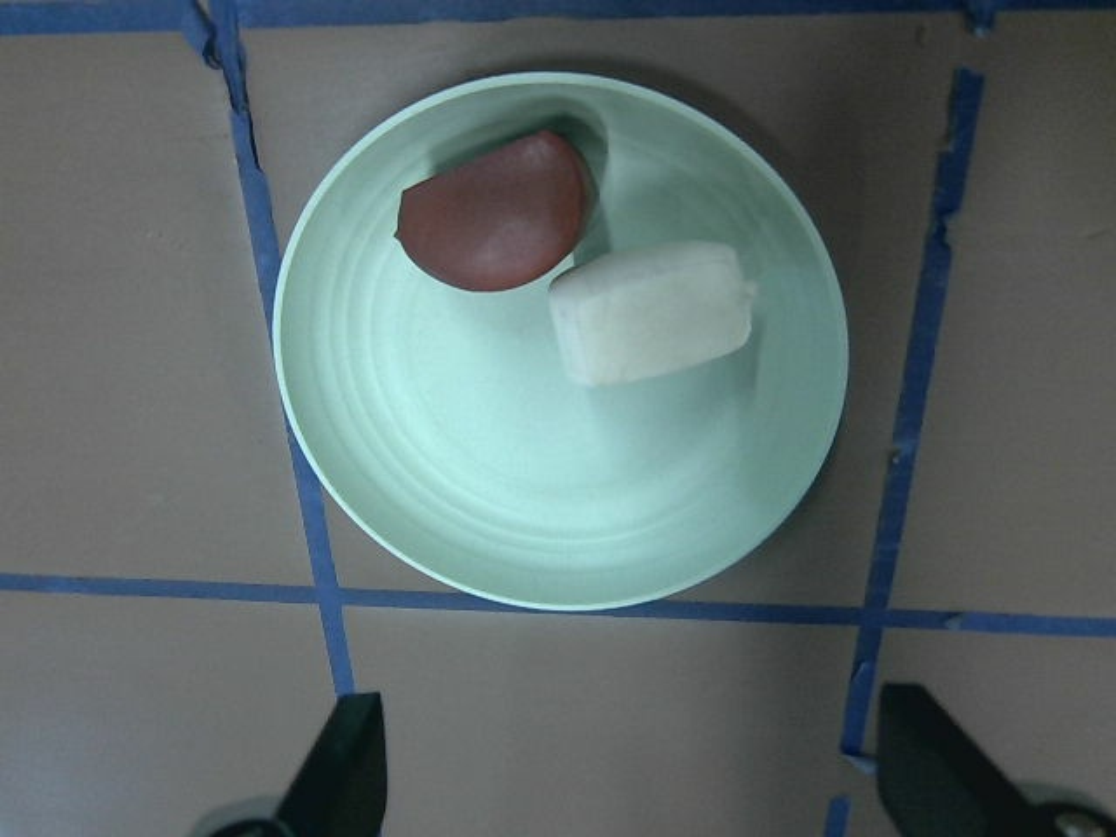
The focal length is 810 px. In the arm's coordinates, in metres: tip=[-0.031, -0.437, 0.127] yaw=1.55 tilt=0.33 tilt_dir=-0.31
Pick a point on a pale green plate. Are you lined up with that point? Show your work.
Pale green plate: pixel (532, 489)
Where the gripper would land: (636, 398)
Error right in the picture ≈ -0.041 m
Error up in the picture ≈ -0.040 m
Picture right, in the arm's axes = (cos(yaw), sin(yaw)) = (cos(1.55), sin(1.55)) = (0.021, 1.000)
Picture up, in the arm's axes = (-sin(yaw), cos(yaw)) = (-1.000, 0.021)
Move = error right * picture right + error up * picture up = -0.041 * (0.021, 1.000) + (-0.040) * (-1.000, 0.021) = (0.039, -0.042) m
Goal = tip + move = (-0.031, -0.437) + (0.039, -0.042) = (0.008, -0.479) m
Distance to move = sqrt(0.039^2 + (-0.042)^2) = 0.057 m
Lined up (within 0.02 m)? 0.057 >= 0.02, so no
